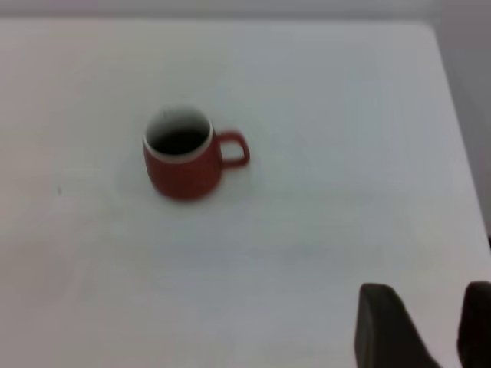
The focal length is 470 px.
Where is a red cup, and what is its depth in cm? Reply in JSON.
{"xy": [180, 172], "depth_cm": 53.6}
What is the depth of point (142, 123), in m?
0.670
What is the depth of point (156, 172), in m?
0.548
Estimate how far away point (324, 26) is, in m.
0.797
